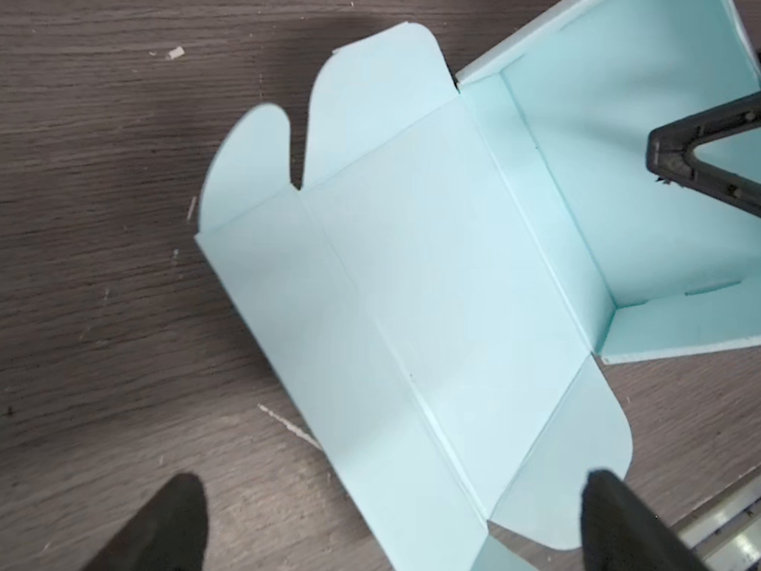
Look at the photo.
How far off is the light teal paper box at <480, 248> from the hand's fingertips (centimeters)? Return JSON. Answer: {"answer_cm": 14.7}
